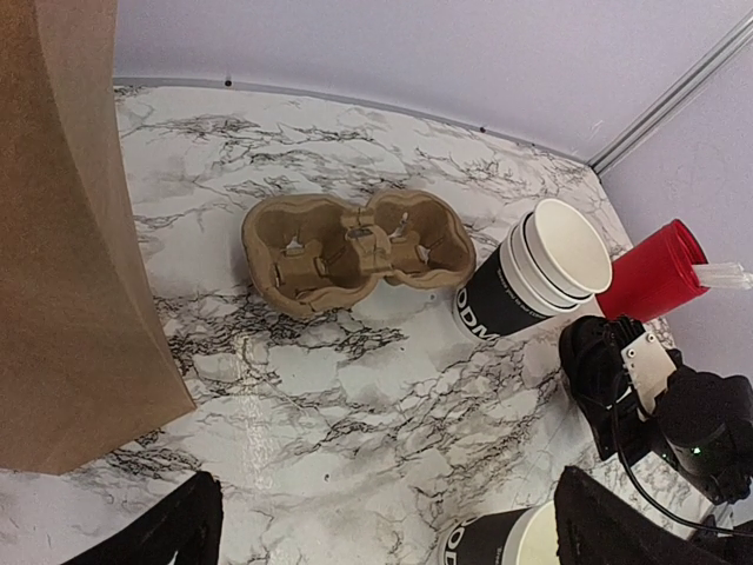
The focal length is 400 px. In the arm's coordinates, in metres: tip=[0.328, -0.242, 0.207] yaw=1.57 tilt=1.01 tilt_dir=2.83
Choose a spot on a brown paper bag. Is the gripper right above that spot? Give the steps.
Brown paper bag: at (102, 353)
Where the gripper would land: (269, 489)
Error right in the image ≈ -0.083 m
Error up in the image ≈ 0.034 m
Image right, in the arm's axes = (cos(yaw), sin(yaw)) = (cos(1.57), sin(1.57)) = (0.001, 1.000)
Image up, in the arm's axes = (-sin(yaw), cos(yaw)) = (-1.000, 0.001)
Move = error right · image right + error up · image up = -0.083 · (0.001, 1.000) + 0.034 · (-1.000, 0.001) = (-0.034, -0.083) m
New position = tip + move = (0.328, -0.242) + (-0.034, -0.083) = (0.294, -0.325) m
Length of the move = √((-0.034)² + (-0.083)²) = 0.090 m
Lined up (within 0.02 m)? 0.090 ≥ 0.02, so no
